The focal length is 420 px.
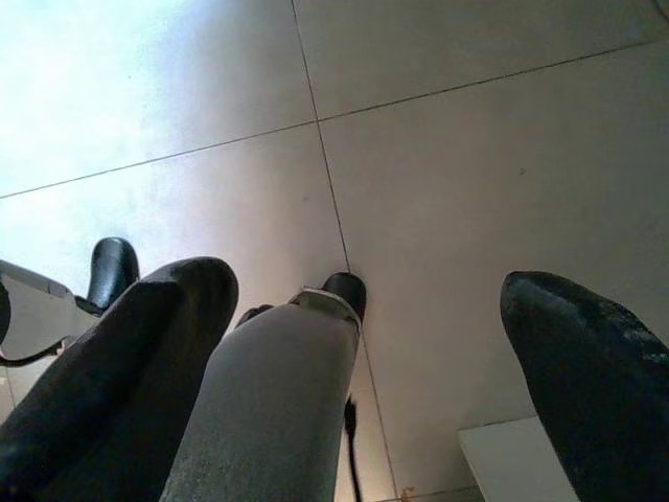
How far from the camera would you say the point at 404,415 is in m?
0.607

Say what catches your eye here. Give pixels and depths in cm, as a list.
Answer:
- pale tiled floor (470, 157): 58.3 cm

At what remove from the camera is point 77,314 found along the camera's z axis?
1.664 feet

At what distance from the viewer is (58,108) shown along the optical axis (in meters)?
0.638

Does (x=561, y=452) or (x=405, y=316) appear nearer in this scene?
(x=561, y=452)

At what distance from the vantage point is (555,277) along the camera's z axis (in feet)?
0.284

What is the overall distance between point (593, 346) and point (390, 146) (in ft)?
1.809

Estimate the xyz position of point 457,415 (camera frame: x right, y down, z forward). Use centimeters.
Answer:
(17.3, 24.0, 59.7)

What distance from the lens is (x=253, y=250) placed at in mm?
612

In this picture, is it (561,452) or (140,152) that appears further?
(140,152)

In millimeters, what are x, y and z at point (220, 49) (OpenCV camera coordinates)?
(-168, -286, 615)

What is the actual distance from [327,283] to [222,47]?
37.6cm

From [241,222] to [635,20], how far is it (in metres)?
0.601

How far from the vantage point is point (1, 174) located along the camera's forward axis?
2.112 feet

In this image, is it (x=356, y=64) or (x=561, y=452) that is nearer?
(x=561, y=452)

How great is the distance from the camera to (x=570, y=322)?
7.3 centimetres

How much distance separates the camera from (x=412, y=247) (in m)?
0.594

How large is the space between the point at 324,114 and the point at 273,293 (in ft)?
0.873
